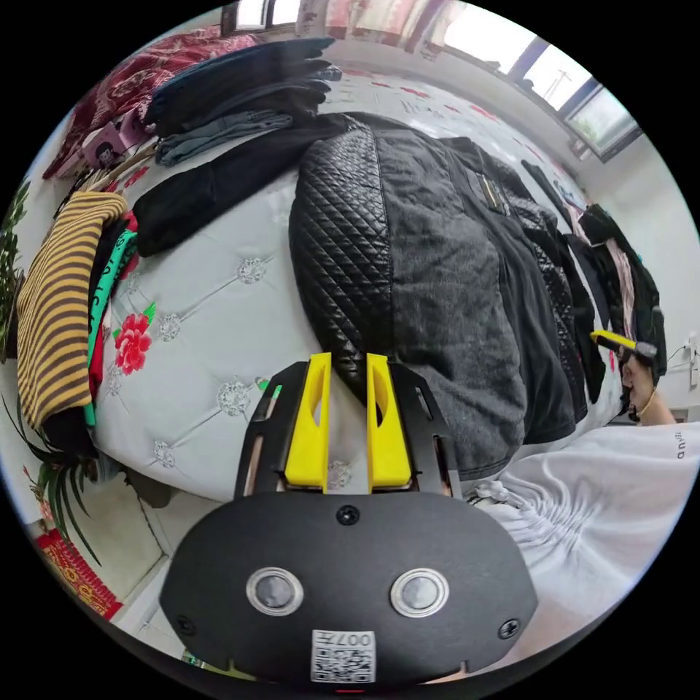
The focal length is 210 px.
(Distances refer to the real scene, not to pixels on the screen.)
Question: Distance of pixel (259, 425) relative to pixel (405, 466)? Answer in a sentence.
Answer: The distance of pixel (405, 466) from pixel (259, 425) is about 58 mm.

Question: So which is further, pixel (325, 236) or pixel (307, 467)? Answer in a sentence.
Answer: When pixel (325, 236) and pixel (307, 467) are compared by camera distance, the farther is pixel (325, 236).

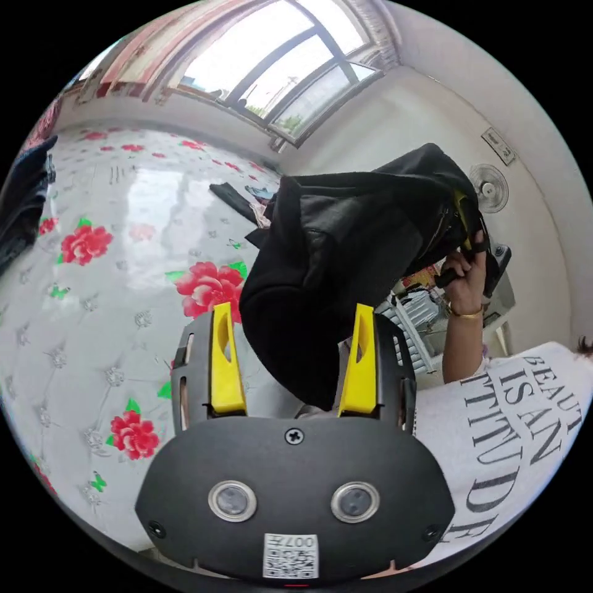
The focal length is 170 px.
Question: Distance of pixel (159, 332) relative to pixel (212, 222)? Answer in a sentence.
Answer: The distance of pixel (212, 222) from pixel (159, 332) is about 428 mm.

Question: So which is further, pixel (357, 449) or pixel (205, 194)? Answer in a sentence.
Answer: When pixel (357, 449) and pixel (205, 194) are compared by camera distance, the farther is pixel (205, 194).

